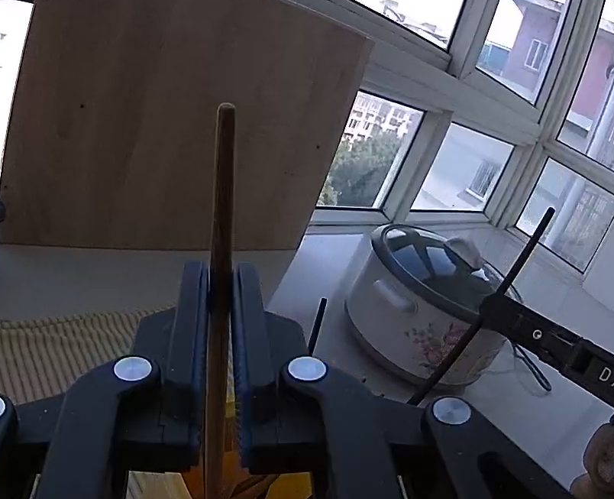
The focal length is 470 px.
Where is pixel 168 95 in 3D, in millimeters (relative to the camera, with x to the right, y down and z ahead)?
(-183, -203, 584)

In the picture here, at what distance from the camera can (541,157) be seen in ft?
5.78

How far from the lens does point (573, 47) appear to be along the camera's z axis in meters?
1.58

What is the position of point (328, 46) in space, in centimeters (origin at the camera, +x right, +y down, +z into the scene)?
(4.3, -32.4, 71.6)

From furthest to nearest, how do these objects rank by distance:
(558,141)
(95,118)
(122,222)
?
1. (558,141)
2. (122,222)
3. (95,118)

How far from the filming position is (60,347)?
0.45 metres

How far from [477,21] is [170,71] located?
0.87 meters

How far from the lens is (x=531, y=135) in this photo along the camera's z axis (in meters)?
1.63

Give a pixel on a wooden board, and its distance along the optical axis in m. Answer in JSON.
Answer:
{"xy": [168, 110], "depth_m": 0.596}

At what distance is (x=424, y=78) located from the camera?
97.8cm

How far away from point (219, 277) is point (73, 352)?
16.19 inches

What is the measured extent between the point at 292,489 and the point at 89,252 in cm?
44.5

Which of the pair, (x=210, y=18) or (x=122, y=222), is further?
(x=122, y=222)

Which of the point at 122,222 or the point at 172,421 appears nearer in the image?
the point at 172,421

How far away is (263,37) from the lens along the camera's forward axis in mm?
631

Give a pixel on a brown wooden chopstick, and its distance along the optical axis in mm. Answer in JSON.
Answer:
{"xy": [224, 178], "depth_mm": 115}

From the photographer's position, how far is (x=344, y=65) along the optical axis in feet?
2.50

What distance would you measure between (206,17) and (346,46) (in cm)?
27.4

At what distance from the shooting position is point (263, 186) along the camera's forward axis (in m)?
0.78
